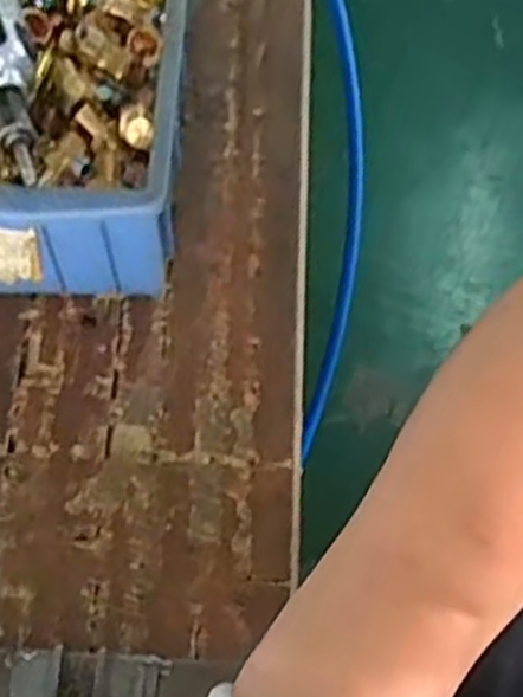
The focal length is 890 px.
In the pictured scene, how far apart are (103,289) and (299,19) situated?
0.705 ft

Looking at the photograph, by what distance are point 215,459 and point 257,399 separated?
0.040 metres

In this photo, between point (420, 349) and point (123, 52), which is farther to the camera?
point (420, 349)

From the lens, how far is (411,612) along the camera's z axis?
280mm

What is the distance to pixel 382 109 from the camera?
60.28 inches

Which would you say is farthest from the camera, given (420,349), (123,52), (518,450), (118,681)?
(420,349)

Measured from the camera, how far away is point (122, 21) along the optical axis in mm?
487

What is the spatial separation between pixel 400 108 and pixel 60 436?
1.203 m

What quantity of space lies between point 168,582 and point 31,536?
0.071m

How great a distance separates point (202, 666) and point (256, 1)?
0.398m

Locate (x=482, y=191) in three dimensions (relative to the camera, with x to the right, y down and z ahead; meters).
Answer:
(0.336, -0.226, 1.489)

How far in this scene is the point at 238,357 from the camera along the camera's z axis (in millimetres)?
470

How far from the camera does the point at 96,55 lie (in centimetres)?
47.4

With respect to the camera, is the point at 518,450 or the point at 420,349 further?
the point at 420,349

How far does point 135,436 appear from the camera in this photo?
44.7cm

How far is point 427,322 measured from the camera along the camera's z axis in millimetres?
1393

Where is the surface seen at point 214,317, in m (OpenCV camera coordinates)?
(-0.025, -0.013, 0.481)

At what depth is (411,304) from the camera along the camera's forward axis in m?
1.396

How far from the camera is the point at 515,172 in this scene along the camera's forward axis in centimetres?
151.3

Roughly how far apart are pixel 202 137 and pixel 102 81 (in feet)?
0.273

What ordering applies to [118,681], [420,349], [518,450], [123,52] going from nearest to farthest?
[518,450]
[118,681]
[123,52]
[420,349]

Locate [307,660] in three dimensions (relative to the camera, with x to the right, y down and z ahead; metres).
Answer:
(0.015, 0.100, 0.273)
